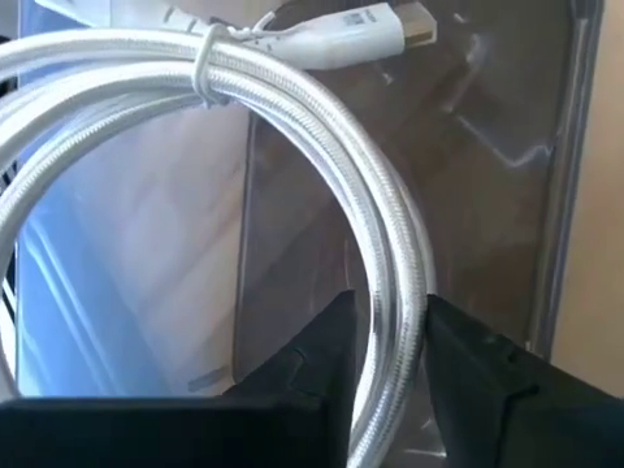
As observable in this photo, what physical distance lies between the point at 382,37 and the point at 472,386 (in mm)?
91

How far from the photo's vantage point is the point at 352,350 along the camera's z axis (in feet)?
0.277

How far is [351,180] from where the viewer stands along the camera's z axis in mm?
102

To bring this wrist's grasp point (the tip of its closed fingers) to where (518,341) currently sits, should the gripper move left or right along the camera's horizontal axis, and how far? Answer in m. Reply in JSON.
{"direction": "right", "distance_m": 0.045}

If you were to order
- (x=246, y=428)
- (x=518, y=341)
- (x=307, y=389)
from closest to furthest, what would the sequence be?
(x=246, y=428), (x=307, y=389), (x=518, y=341)

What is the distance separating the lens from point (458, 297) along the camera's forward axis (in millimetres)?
137

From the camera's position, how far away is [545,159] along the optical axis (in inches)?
4.71

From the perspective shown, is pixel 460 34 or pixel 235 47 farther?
pixel 460 34

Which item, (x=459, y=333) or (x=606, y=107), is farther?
(x=606, y=107)

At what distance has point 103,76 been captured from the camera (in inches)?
4.40

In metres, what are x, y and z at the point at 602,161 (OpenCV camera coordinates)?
(0.082, -0.020, 0.112)

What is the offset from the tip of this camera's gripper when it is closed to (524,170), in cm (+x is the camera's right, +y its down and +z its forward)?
(4.5, -3.9, 1.5)

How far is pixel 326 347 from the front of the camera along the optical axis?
75 millimetres

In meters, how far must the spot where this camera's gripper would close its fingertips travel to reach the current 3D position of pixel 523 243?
0.051

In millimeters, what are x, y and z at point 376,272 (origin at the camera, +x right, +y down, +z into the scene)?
(15, 9, 99)

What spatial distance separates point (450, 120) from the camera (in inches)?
5.35

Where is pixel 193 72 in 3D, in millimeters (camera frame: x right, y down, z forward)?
(-29, -40, 106)

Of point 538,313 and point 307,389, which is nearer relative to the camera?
point 307,389

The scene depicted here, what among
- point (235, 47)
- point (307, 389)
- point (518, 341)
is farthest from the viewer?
point (518, 341)

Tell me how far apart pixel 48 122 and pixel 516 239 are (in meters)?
0.136

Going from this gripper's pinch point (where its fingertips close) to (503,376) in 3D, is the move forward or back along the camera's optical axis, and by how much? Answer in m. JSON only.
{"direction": "back", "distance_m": 0.046}

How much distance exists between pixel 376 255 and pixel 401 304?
13mm

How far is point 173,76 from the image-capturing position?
10.9cm

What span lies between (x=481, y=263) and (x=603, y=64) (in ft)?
0.219

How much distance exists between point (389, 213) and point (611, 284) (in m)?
0.070

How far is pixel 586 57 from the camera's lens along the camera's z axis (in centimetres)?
11.2

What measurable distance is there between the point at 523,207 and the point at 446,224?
0.081 ft
